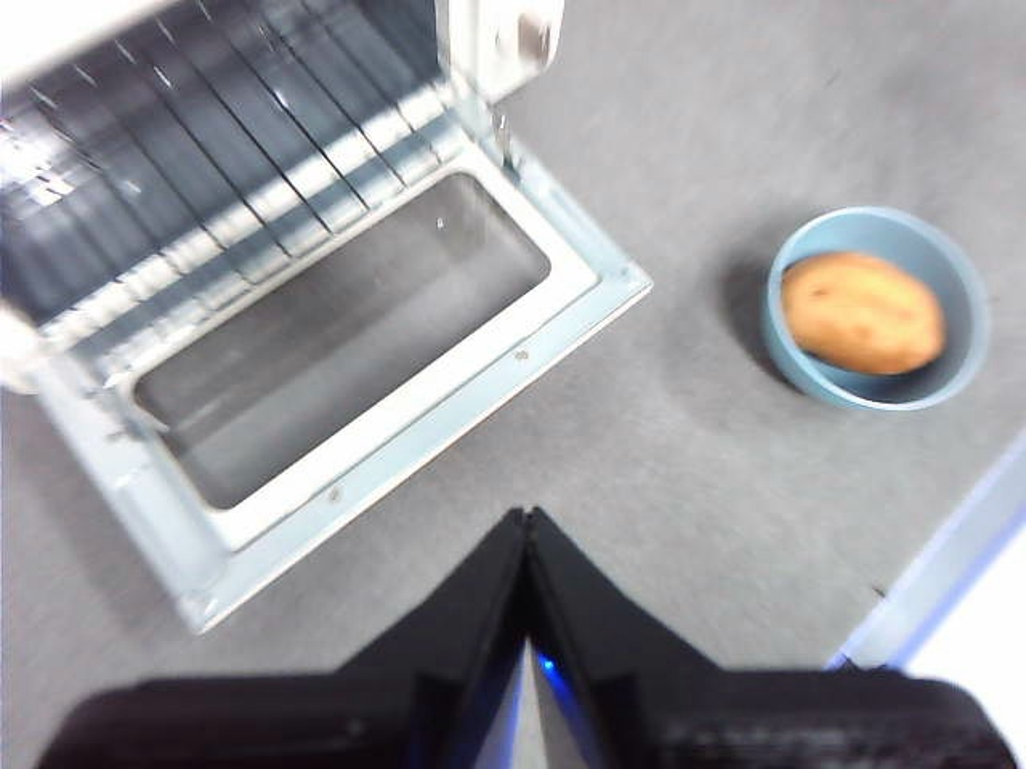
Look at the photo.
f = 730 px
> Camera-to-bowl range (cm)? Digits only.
42.8
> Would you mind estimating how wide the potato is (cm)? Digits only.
8.7
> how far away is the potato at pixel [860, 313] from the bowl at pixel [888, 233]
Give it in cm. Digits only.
6.2
